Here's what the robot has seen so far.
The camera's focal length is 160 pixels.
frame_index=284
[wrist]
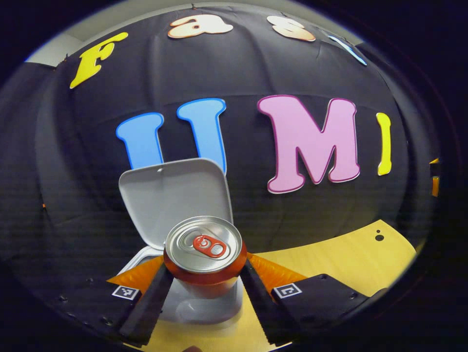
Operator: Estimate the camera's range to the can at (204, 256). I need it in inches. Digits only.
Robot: 3.8
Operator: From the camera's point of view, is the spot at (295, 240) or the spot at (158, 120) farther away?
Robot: spot at (295, 240)
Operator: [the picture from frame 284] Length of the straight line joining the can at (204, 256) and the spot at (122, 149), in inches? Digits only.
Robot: 18.2
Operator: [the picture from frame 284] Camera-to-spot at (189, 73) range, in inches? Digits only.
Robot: 13.7
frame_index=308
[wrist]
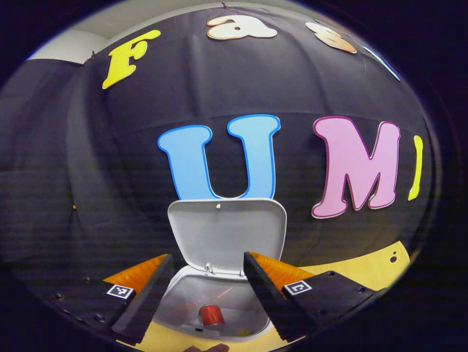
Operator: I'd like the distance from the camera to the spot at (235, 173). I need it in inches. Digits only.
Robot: 15.6
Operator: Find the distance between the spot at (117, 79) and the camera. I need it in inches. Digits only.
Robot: 14.5
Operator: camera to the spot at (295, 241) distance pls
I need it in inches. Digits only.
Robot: 16.8
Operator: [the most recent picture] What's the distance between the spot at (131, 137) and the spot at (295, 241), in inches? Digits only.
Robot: 26.1
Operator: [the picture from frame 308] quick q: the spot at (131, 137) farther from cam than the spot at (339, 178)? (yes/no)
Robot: Yes
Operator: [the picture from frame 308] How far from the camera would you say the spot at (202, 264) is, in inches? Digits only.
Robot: 11.0
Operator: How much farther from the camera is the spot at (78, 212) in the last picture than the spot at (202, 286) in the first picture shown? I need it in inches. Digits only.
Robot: 11.0
